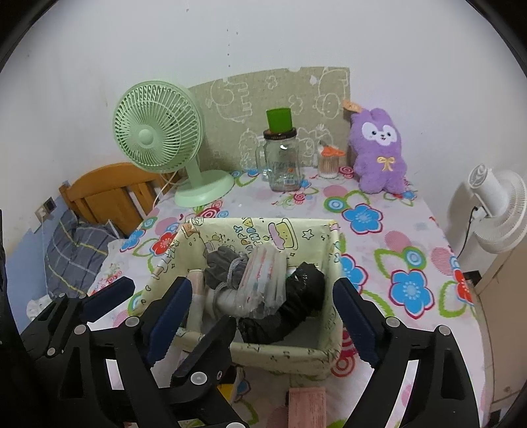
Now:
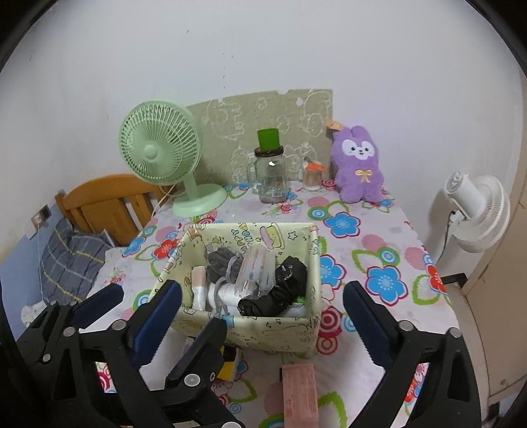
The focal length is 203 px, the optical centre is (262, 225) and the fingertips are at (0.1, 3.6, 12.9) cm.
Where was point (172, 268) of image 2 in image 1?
[163, 273]
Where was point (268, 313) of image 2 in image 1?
[275, 335]
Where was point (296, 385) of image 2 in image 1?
[304, 412]
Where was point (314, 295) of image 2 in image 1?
[334, 319]
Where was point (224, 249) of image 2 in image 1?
[225, 249]
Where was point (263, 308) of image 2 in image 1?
[269, 329]
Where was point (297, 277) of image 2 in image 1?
[312, 289]
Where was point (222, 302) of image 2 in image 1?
[222, 312]
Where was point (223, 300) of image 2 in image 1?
[224, 310]
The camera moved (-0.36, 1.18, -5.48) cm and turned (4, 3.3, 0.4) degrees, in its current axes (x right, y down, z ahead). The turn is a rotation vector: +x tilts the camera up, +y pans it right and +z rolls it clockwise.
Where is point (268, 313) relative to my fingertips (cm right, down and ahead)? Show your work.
In image 1: (275, 335)
Lens distortion: too large to triangulate
Estimated depth ≈ 21.2 cm
Right of the camera ≈ 0.7 cm
Down from the camera ≈ 9.9 cm
From the fingertips = (right, down, depth) - fingertips = (0.7, 9.9, 21.2) - (0.1, 3.6, 12.9) = (0.6, 6.3, 8.3) cm
Between the fingers? no
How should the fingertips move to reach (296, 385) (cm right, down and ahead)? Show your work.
In image 1: (304, 412)
Lens distortion: too large to triangulate
Estimated depth ≈ 18.2 cm
Right of the camera ≈ 4.1 cm
Down from the camera ≈ 18.9 cm
From the fingertips = (right, down, depth) - fingertips = (4.1, 18.9, 18.2) - (0.1, 3.6, 12.9) = (4.0, 15.3, 5.3) cm
Between the fingers? no
